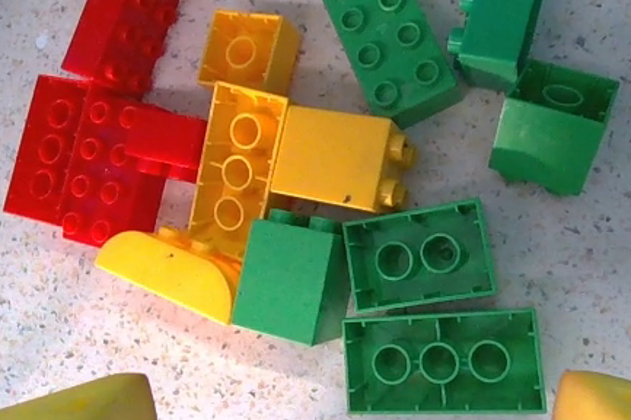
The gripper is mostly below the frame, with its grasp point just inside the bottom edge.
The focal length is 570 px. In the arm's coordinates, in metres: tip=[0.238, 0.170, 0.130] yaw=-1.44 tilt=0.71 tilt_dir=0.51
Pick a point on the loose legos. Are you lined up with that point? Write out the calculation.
Loose legos: pixel (314, 171)
Where the gripper would land if lowered straight down: (445, 351)
Offset right in the picture ≈ -0.040 m
Offset up in the picture ≈ 0.061 m
Picture right, in the arm's axes = (cos(yaw), sin(yaw)) = (cos(-1.44), sin(-1.44)) = (0.130, -0.991)
Picture up, in the arm's axes = (-sin(yaw), cos(yaw)) = (0.991, 0.130)
Move = offset right × picture right + offset up × picture up = -0.040 × (0.130, -0.991) + 0.061 × (0.991, 0.130) = (0.055, 0.048) m
New position = tip + move = (0.238, 0.170) + (0.055, 0.048) = (0.293, 0.218) m
Length of the move = √(0.055² + 0.048²) = 0.073 m
Lined up (within 0.02 m)? 0.073 ≥ 0.02, so no
